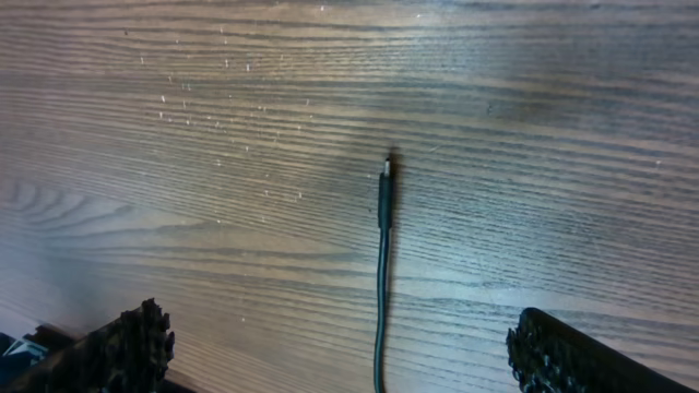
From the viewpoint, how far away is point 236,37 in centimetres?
17.0

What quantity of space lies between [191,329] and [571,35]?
0.321 m

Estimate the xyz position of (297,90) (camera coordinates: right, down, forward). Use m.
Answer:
(-0.023, -0.050, 0.169)

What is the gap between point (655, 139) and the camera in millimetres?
124

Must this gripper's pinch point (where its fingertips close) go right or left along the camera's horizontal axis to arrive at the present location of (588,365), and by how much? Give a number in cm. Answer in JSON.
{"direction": "right", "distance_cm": 4.7}

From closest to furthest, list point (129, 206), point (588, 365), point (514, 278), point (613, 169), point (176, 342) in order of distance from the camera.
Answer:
1. point (588, 365)
2. point (613, 169)
3. point (514, 278)
4. point (129, 206)
5. point (176, 342)

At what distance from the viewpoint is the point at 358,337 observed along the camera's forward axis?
223 mm

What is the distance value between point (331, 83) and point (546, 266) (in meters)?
0.128

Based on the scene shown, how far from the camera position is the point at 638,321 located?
0.500 feet

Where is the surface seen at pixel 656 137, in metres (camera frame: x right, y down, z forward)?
(0.109, -0.020, 0.124)

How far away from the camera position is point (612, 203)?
0.138 m

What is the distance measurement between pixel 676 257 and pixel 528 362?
0.319 ft

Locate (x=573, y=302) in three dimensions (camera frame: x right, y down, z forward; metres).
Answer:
(0.104, 0.049, 0.160)

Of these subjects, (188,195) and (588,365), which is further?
(188,195)

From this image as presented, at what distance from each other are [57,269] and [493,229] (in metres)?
0.407

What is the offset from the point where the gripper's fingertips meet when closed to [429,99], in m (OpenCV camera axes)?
(0.035, -0.075, 0.053)

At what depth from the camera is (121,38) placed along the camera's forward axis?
0.648 ft

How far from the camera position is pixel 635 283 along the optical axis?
0.146 metres

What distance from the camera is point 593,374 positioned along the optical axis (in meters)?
0.067

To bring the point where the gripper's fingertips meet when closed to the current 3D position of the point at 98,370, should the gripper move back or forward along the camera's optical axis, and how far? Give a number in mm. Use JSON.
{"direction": "back", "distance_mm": 28}

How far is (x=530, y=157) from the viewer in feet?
0.466

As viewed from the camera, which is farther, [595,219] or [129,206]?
[129,206]

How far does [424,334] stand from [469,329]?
26mm

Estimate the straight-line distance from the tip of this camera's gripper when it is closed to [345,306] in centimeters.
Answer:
12.6

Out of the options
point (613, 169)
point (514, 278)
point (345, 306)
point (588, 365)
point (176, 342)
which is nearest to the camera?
point (588, 365)

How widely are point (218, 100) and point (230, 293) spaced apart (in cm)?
13.9
